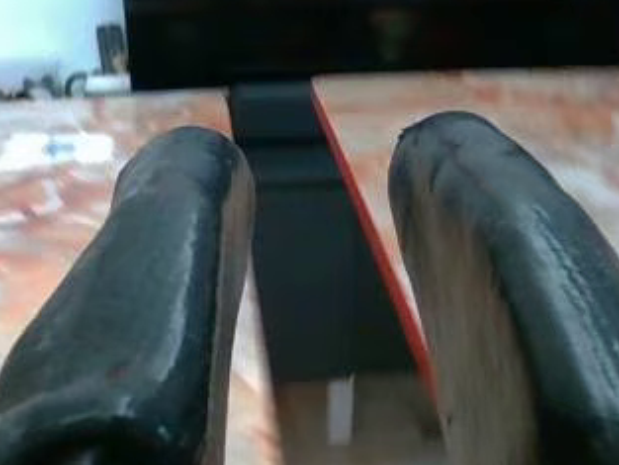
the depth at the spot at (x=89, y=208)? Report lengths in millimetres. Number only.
589

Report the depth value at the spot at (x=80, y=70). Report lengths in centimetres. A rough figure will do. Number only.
148

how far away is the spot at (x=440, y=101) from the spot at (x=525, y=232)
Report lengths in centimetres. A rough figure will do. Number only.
79

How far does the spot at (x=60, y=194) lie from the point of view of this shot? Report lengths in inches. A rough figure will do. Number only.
24

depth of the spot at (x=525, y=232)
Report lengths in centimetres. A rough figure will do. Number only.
7

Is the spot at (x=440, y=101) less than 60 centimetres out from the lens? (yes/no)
no

